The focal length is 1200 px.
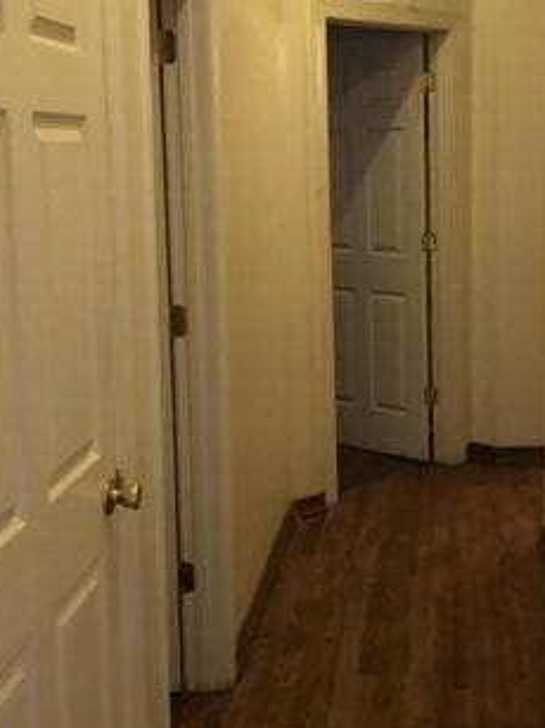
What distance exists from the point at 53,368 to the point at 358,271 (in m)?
3.89

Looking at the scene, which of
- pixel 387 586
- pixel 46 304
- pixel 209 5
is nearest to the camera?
pixel 46 304

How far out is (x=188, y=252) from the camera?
3.14 metres

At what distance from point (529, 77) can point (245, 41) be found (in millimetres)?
2015

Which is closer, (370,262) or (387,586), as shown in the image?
(387,586)

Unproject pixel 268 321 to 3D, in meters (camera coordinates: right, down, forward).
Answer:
(-0.01, -0.15, 4.12)

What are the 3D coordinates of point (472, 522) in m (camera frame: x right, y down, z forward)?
(0.80, 0.63, 4.76)

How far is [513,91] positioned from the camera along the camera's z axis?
5270 millimetres

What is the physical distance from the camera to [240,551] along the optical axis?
356 cm

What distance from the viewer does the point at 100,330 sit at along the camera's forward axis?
6.87 feet

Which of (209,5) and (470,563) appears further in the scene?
(470,563)

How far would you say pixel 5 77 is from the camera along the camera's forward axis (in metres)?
1.63

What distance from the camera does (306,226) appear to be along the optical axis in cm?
467

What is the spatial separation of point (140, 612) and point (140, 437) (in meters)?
0.34

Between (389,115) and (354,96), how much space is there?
0.21 metres

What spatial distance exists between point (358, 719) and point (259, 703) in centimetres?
29

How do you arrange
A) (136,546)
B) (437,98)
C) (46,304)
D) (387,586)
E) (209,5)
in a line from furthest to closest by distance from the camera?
(437,98) > (387,586) > (209,5) > (136,546) > (46,304)

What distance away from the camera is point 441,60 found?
17.0 feet

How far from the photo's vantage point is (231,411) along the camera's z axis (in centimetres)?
340

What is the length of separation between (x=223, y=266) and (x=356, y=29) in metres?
2.48

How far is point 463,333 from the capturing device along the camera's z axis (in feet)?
17.8

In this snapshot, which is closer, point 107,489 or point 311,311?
point 107,489

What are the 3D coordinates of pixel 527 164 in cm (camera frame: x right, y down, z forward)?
(114, -89, 530)
